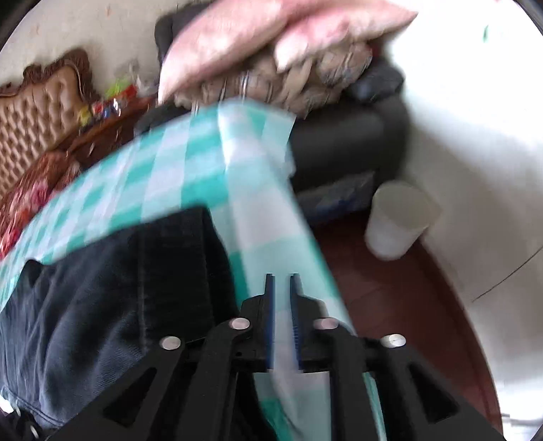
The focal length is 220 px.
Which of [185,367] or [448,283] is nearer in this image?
[185,367]

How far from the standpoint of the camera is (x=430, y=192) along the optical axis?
0.654 m

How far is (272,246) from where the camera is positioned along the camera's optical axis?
0.173 metres

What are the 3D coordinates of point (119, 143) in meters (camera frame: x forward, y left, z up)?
(0.833, 0.740, 0.378)

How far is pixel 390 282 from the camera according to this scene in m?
0.734

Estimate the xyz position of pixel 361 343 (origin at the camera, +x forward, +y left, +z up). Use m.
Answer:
(0.065, -0.032, -0.044)

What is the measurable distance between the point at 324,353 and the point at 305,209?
688 mm

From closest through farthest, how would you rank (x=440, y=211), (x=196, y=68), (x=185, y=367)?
(x=185, y=367) → (x=196, y=68) → (x=440, y=211)

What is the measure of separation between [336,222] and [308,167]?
41.0 centimetres

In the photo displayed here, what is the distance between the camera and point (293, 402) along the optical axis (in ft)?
0.329

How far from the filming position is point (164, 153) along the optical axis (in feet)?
1.011

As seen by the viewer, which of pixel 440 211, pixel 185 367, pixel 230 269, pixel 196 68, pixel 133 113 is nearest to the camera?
pixel 185 367

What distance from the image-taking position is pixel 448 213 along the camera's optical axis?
1.935ft

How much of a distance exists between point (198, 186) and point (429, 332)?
34.94 inches

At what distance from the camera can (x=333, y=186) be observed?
27.08 inches

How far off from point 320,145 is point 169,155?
16.07 inches

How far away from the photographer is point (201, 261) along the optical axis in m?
0.132

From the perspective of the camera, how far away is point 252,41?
0.413 m

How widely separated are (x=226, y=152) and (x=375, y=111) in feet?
1.821

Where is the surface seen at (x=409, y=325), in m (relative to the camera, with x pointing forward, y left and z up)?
(0.622, -0.507, -0.385)

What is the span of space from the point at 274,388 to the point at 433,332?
83.6 centimetres

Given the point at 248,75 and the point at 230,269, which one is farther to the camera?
the point at 248,75

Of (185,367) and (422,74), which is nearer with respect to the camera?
(185,367)
